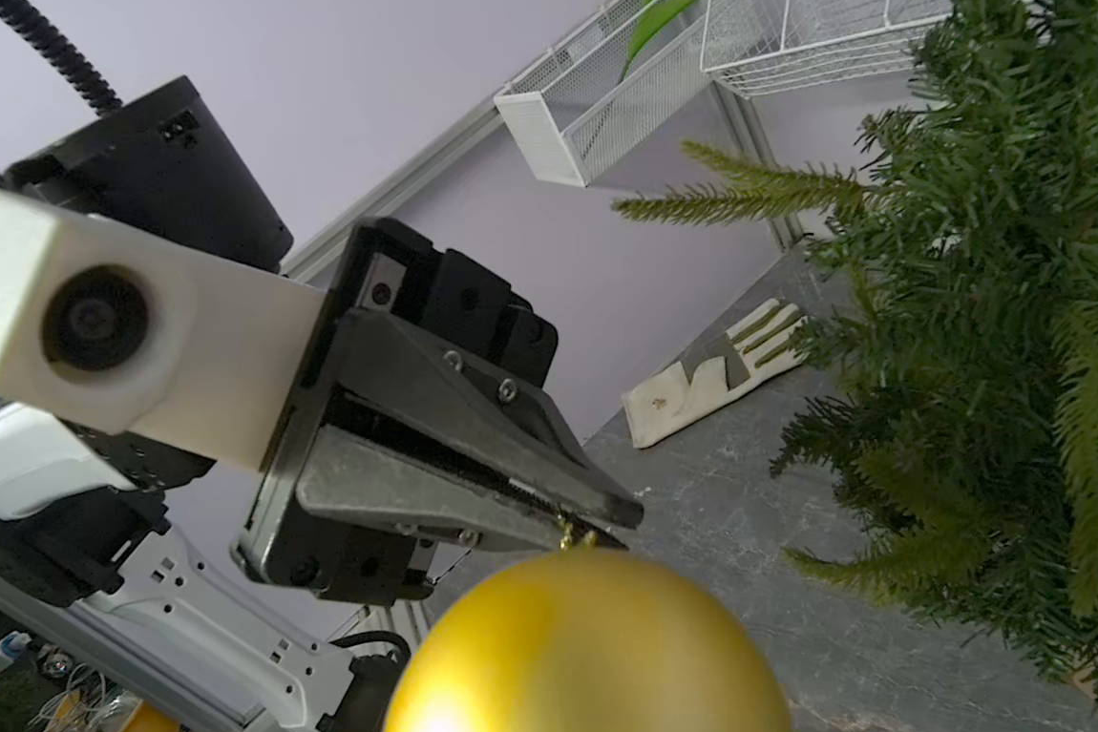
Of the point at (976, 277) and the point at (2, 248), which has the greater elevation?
point at (2, 248)
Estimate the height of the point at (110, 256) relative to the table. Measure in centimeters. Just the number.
46.4
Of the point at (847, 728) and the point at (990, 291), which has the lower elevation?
point at (847, 728)
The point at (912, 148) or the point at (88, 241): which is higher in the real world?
point at (88, 241)
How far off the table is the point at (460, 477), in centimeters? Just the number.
39.4
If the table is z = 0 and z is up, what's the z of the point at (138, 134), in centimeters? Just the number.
48.4
